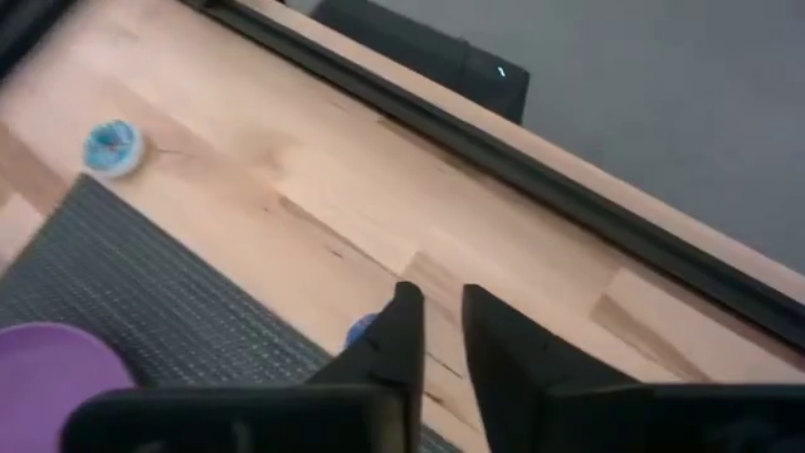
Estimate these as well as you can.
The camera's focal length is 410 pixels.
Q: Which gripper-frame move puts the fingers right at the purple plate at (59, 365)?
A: 25.5 centimeters to the left, 13.4 centimeters down and 14.1 centimeters forward in the gripper frame.
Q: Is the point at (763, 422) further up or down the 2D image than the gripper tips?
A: In the 2D image, the point at (763, 422) appears further down.
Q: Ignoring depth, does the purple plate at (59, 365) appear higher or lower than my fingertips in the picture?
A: The purple plate at (59, 365) is lower in the picture.
